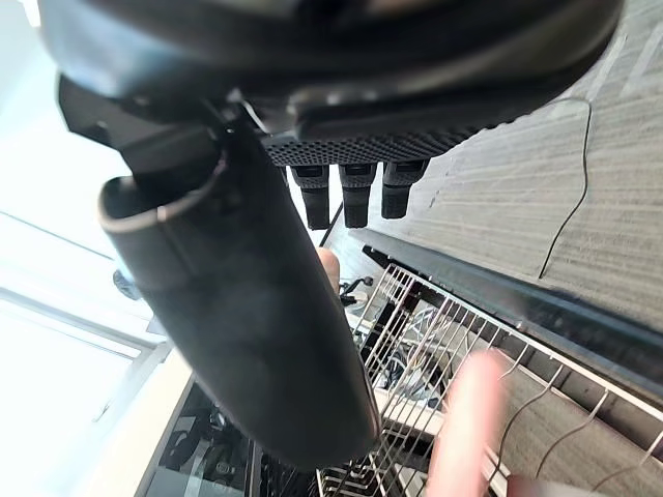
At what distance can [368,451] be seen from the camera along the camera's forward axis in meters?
0.088

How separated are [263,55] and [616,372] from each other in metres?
0.161

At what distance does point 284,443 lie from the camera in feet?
0.242

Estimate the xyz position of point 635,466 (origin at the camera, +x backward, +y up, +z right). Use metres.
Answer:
(-0.240, -0.173, 0.242)

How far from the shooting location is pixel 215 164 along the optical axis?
54 millimetres

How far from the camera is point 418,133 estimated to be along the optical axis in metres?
0.065

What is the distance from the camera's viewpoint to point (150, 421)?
1.154 ft

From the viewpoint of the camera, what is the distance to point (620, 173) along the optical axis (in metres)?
0.806

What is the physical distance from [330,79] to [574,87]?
1471 mm

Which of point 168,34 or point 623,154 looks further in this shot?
point 623,154

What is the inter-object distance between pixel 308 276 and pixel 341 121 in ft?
0.102

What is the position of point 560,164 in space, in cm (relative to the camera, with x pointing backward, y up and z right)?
(-100.2, 28.2, 72.7)

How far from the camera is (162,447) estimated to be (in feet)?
1.106

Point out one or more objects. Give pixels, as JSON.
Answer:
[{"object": "rack wires", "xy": [415, 342]}]

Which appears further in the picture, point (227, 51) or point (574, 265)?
point (574, 265)

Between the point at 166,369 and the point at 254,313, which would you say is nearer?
the point at 254,313

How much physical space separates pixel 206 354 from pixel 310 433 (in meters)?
0.032

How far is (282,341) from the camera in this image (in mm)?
64
